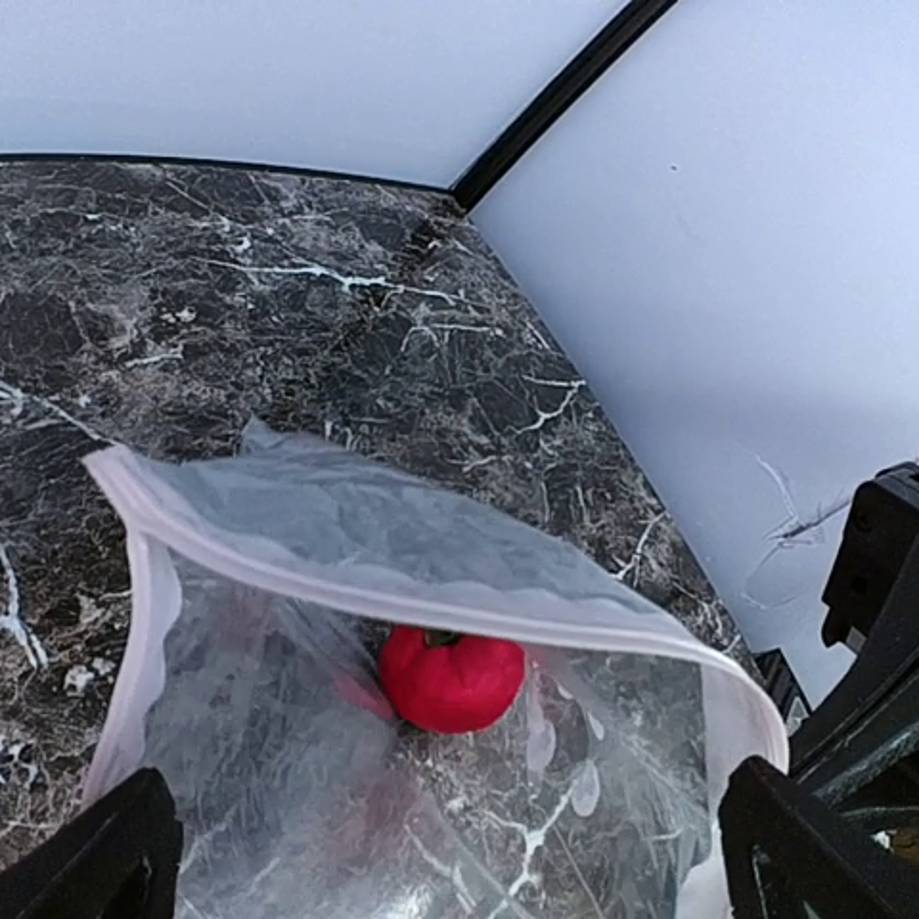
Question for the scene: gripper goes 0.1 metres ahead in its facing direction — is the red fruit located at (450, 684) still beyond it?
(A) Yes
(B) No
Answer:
(A)
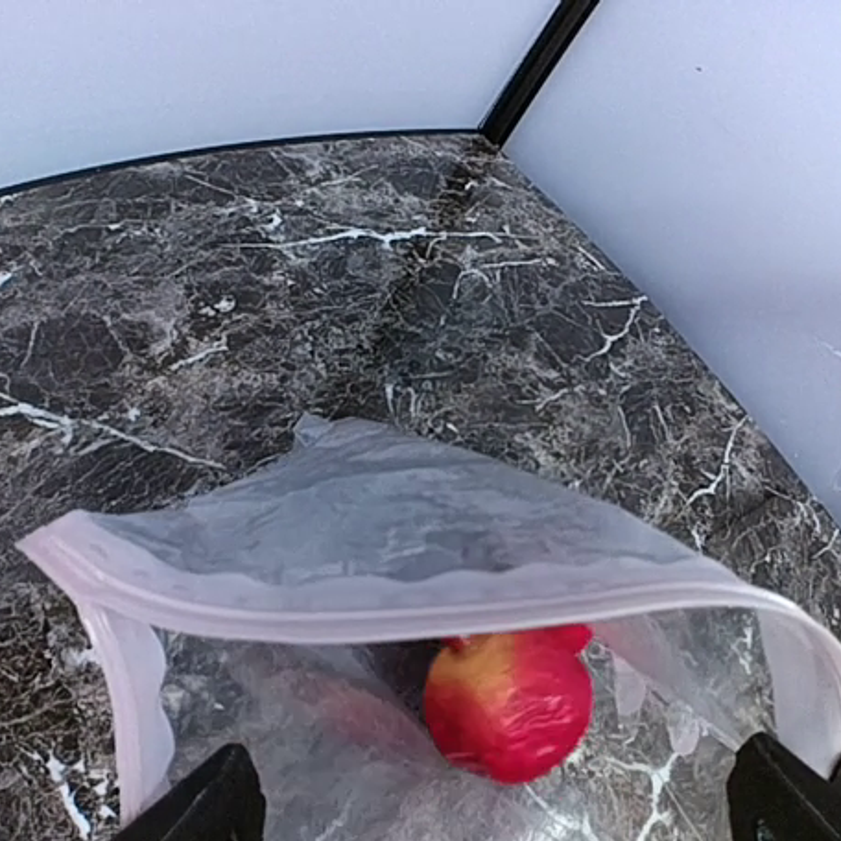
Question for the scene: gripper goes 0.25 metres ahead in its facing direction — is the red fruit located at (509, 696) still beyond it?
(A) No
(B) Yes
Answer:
(A)
